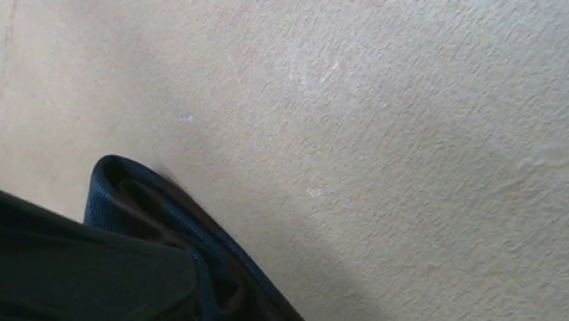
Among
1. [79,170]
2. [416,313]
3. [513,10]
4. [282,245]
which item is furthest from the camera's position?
[79,170]

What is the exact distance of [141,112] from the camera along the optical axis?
0.184 meters

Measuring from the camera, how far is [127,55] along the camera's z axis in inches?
7.27

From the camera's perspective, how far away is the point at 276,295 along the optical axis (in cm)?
15.0

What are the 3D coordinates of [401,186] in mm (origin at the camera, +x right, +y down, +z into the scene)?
(26, 6, 121)

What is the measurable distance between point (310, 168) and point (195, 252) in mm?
46

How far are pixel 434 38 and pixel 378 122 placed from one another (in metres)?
0.021

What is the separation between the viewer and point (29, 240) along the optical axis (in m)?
0.112

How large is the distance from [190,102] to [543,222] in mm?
105

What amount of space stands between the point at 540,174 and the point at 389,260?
0.039m

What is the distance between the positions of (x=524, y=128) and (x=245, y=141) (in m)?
0.074

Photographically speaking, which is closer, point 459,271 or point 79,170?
point 459,271

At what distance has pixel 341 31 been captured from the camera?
126 mm

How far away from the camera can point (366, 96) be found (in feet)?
0.406

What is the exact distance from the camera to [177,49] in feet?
0.544

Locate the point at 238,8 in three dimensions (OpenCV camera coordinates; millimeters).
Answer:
(-13, -42, 146)

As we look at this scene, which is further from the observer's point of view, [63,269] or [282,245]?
[282,245]

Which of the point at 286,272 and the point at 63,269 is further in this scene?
the point at 286,272

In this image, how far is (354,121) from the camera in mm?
127

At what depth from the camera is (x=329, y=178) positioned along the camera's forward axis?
0.438 feet

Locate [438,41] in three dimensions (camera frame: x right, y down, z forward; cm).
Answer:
(3.1, -2.4, 11.1)

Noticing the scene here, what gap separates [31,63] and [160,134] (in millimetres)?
104

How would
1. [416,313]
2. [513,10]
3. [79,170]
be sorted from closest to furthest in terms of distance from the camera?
[513,10], [416,313], [79,170]
